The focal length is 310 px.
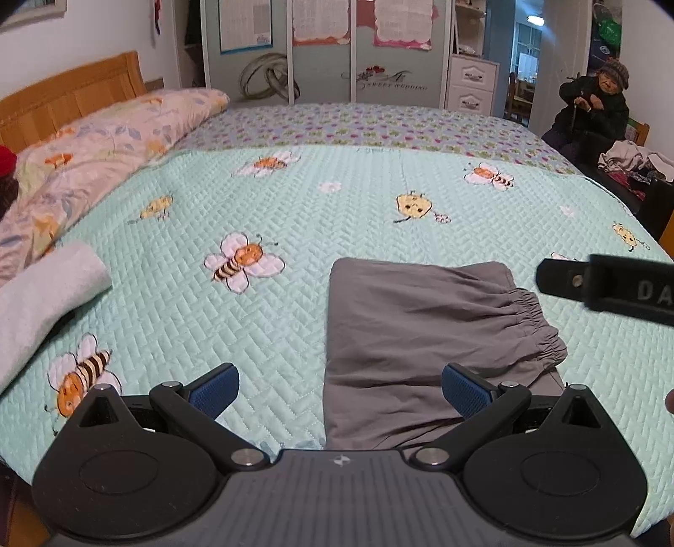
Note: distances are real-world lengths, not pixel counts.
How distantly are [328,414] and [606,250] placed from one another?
0.68 metres

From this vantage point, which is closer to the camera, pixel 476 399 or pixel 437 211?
pixel 476 399

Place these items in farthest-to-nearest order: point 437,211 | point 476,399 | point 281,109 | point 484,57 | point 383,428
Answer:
point 484,57, point 281,109, point 437,211, point 383,428, point 476,399

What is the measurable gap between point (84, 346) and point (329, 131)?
3.229ft

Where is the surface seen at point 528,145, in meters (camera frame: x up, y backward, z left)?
(0.600, -1.038, -0.779)

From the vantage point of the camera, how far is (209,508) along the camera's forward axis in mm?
42

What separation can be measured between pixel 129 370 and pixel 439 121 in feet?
4.54

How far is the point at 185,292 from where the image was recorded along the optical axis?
0.43 m

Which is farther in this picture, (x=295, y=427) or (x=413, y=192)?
(x=413, y=192)

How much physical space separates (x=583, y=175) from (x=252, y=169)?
1.10 metres

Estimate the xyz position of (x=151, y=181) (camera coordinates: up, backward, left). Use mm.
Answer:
(313, -748, 543)

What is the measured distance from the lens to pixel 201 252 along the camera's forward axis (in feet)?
1.65

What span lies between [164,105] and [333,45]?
1454mm

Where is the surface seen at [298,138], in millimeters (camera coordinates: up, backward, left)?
(505, -957, 141)

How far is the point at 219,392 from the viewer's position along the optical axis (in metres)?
0.11

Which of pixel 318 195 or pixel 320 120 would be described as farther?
pixel 320 120

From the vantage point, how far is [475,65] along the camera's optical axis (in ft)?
5.89

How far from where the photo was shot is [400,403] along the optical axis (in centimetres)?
28.7

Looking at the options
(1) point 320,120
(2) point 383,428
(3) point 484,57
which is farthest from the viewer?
(3) point 484,57

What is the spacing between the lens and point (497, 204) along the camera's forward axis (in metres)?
0.63

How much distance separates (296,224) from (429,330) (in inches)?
12.79

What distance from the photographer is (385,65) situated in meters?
1.90

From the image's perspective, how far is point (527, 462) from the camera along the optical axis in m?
0.05
